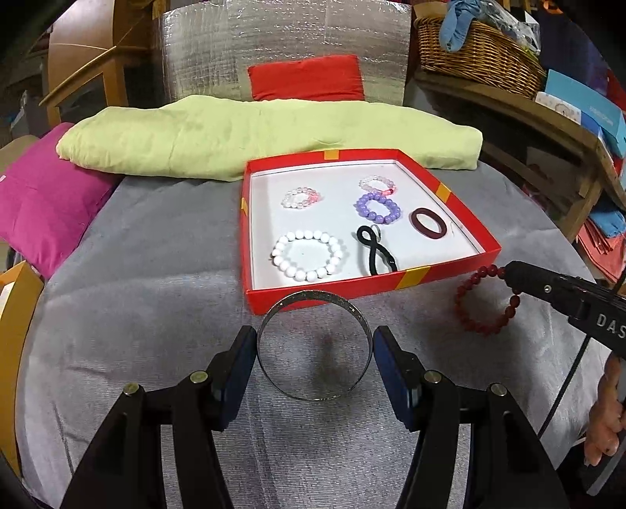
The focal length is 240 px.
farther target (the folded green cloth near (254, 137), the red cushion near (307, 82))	the red cushion
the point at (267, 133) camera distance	35.1 centimeters
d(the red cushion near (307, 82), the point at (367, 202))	68.5 centimeters
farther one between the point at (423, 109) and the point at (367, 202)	the point at (423, 109)
